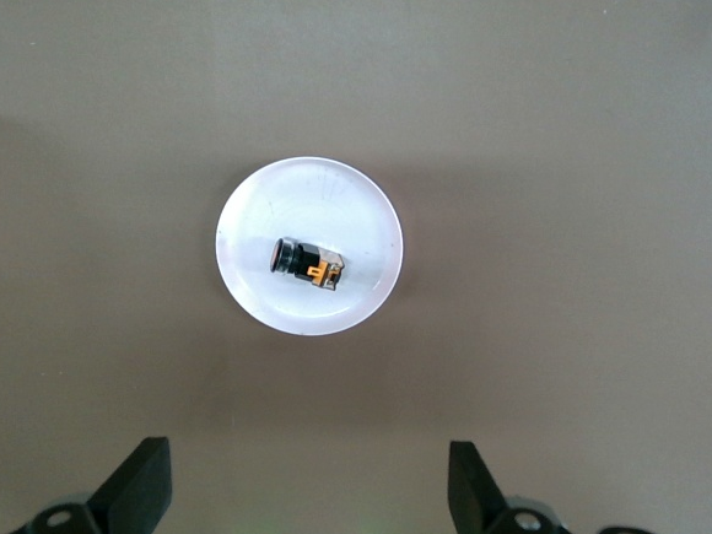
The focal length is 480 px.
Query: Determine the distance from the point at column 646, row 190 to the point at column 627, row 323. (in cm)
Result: about 14.8 centimeters
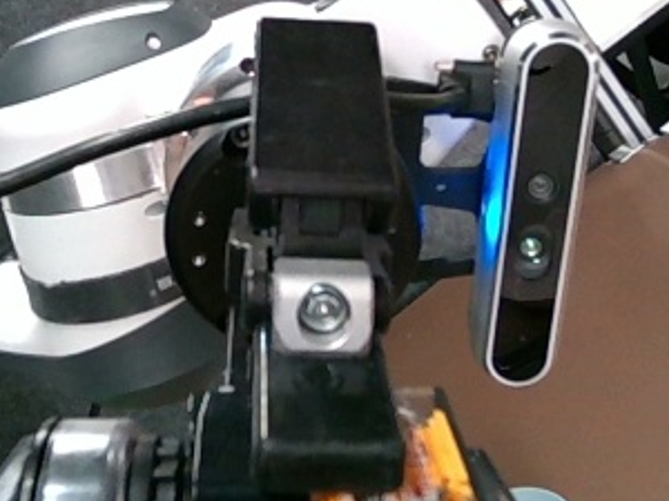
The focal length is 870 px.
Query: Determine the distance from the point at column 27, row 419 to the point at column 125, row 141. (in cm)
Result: about 131.7 centimeters
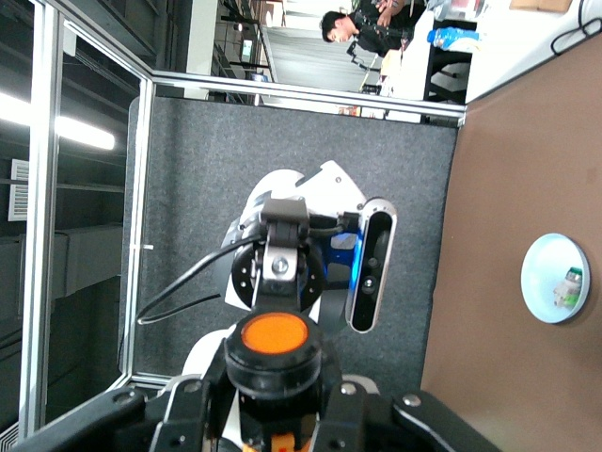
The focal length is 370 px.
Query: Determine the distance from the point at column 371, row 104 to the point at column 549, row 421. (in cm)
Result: about 107.8 centimeters
